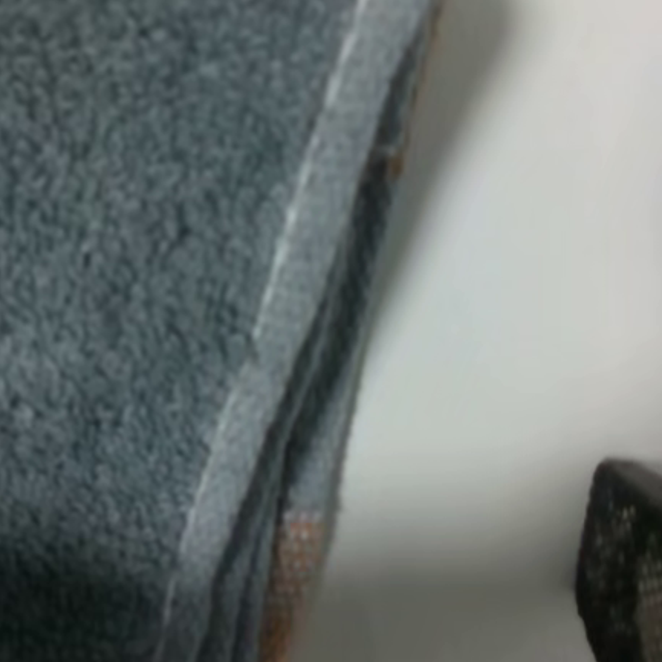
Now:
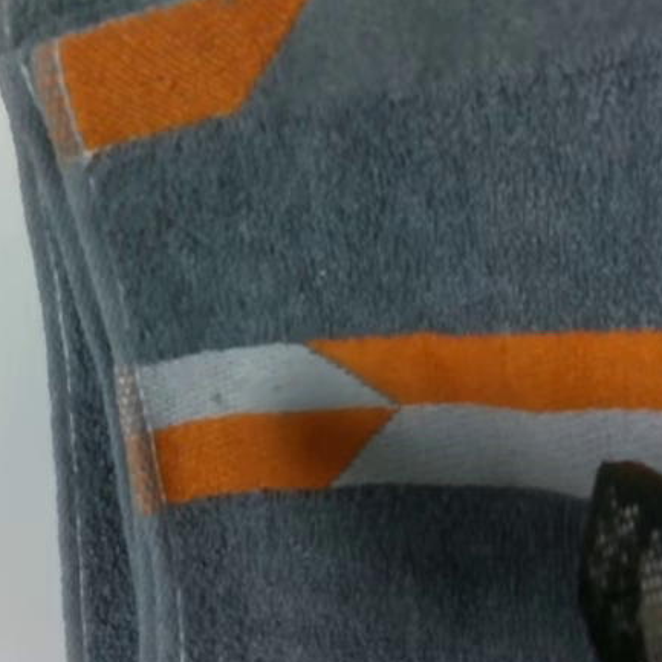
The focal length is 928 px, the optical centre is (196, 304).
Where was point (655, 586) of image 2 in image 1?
on the gripper
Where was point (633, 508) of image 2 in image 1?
on the gripper
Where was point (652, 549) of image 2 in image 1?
on the gripper
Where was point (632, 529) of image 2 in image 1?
on the gripper
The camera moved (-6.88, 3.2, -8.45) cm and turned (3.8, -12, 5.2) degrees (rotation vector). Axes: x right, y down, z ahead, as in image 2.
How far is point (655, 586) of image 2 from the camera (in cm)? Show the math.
Same point in image 1: it moves with the camera, so can't triangulate
Estimated depth ≈ 11.2 cm
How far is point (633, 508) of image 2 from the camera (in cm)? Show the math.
Same point in image 1: it moves with the camera, so can't triangulate
Estimated depth ≈ 11.8 cm
